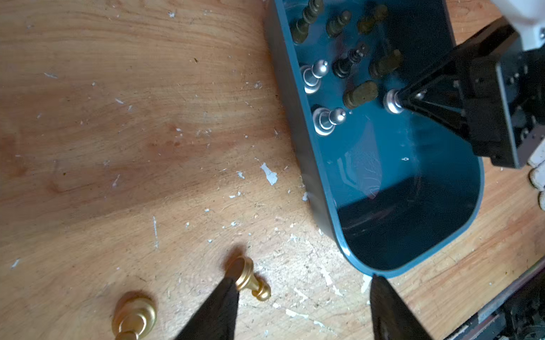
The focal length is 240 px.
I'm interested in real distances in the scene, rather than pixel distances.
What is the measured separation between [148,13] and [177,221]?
0.149 meters

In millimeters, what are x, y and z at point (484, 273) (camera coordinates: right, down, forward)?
(280, 129, 291)

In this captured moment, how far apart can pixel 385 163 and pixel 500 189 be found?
213 millimetres

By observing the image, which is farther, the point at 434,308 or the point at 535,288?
the point at 535,288

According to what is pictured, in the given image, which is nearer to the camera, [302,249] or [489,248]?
[302,249]

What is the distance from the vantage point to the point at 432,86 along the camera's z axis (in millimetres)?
170

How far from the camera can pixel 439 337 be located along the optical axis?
0.266 meters

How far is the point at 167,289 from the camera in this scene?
19.0 centimetres

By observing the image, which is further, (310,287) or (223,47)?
(310,287)

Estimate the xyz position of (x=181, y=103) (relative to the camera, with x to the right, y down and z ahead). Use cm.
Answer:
(-7.0, -4.9, 19.2)

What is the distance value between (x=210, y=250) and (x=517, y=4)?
23.9cm

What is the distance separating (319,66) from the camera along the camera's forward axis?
0.184 m

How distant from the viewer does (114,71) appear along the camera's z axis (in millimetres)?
180

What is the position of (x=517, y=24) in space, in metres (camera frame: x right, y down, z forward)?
(0.127, -0.070, 0.104)

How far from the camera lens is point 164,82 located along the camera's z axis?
0.619 feet

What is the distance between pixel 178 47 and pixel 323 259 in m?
0.211

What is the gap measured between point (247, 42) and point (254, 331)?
22.9cm

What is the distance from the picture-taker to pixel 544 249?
1.089 feet

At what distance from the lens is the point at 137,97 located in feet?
0.604

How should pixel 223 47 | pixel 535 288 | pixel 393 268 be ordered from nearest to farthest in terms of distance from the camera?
pixel 393 268
pixel 223 47
pixel 535 288

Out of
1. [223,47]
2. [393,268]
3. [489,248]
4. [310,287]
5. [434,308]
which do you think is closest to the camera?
[393,268]

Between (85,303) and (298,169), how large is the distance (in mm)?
172

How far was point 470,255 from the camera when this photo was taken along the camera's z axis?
0.284 m
